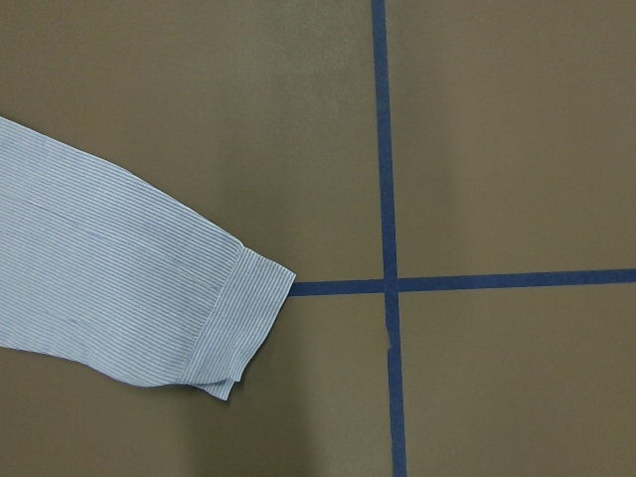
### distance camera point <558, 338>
32.7 centimeters

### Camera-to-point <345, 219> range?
33.7 centimeters

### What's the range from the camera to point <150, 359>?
32.6 centimeters

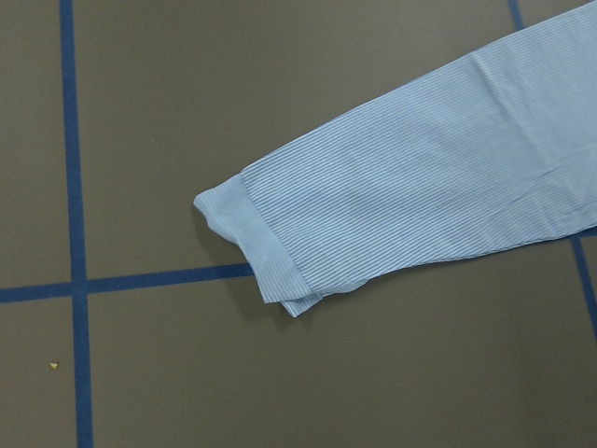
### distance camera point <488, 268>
35.0 centimeters

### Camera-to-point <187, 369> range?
29.9 centimeters

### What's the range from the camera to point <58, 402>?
28.2 centimeters

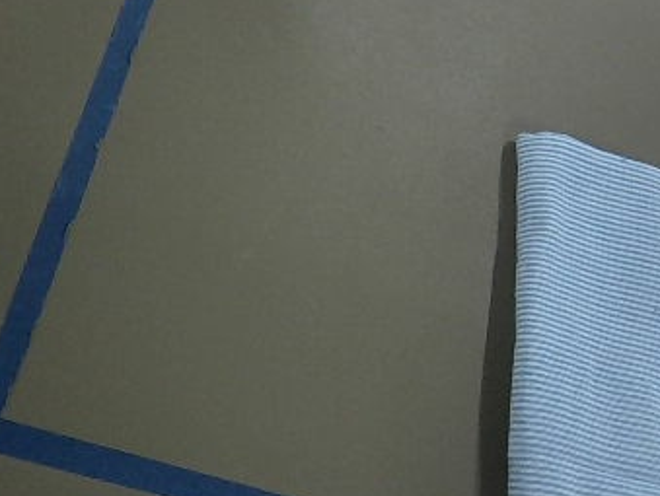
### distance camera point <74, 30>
31.6 centimeters

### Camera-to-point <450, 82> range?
38.2 centimeters

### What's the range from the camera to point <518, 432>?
34.2 centimeters

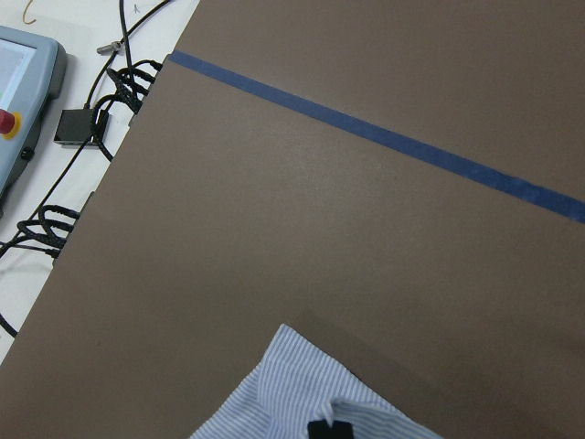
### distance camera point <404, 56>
26.6 centimeters

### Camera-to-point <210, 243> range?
28.7 centimeters

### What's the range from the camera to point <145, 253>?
30.7 centimeters

